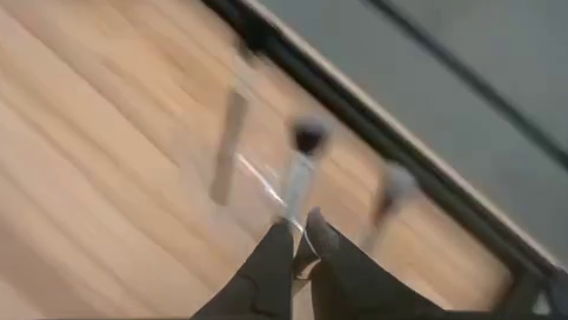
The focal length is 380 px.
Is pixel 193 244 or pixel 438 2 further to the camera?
pixel 438 2

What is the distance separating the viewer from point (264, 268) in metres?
0.075

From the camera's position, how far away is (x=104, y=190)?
0.287 m

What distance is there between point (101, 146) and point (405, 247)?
26.7cm

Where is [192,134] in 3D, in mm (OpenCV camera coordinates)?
(-78, -21, 318)

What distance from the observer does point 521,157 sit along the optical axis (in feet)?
4.886

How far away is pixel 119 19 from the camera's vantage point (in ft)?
1.095

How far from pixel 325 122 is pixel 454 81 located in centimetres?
137.0

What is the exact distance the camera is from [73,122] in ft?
0.973

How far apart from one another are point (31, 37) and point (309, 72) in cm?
24.0

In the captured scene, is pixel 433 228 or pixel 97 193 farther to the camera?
pixel 433 228

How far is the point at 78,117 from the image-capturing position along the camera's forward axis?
0.299 meters

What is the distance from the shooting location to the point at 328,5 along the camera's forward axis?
1.503 m

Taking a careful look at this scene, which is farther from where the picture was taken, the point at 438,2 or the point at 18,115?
the point at 438,2

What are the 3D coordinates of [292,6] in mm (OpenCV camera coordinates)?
(28, -575, 1456)

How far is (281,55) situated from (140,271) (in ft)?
0.722

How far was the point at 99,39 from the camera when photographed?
12.74 inches
